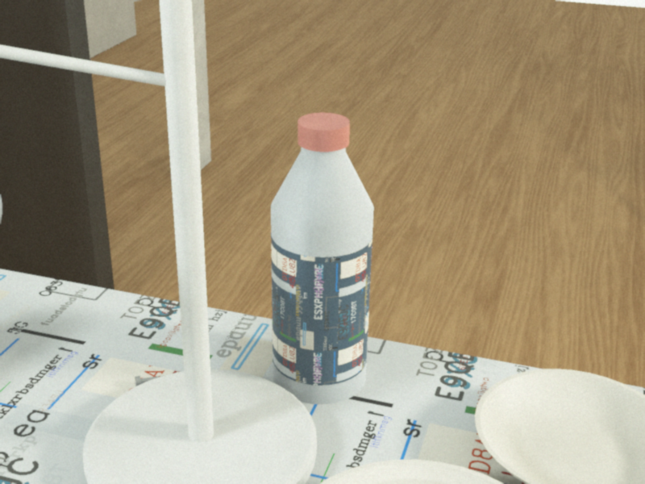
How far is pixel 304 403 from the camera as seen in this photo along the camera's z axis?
0.575 meters

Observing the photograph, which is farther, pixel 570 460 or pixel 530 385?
pixel 530 385

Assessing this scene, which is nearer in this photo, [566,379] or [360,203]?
[360,203]

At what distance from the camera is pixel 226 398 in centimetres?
55.5

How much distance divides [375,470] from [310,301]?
0.109 meters

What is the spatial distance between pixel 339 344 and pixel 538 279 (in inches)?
57.56

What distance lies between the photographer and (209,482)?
19.28 inches

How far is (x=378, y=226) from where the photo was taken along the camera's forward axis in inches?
85.09

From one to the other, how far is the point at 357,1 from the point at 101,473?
4031 mm

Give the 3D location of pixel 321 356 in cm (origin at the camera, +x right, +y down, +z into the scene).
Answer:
(-0.1, 7.1, 55.7)

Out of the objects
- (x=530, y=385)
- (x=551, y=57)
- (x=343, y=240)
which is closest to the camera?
(x=343, y=240)

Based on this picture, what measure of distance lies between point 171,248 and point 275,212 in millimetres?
1546

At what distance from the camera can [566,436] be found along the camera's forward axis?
545mm

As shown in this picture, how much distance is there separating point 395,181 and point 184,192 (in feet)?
6.497

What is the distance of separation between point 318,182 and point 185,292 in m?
0.102

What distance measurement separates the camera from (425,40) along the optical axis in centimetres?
368.3

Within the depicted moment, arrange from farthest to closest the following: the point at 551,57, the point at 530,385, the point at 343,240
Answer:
the point at 551,57 → the point at 530,385 → the point at 343,240

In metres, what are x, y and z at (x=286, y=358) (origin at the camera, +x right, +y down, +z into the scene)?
(-0.023, 0.074, 0.568)

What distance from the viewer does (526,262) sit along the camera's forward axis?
2.011 metres

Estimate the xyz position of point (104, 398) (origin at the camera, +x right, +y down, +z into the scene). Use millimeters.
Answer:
(-140, 101, 576)

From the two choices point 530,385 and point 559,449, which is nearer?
point 559,449

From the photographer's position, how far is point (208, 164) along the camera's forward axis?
8.159 ft

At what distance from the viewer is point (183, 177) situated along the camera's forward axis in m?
0.442
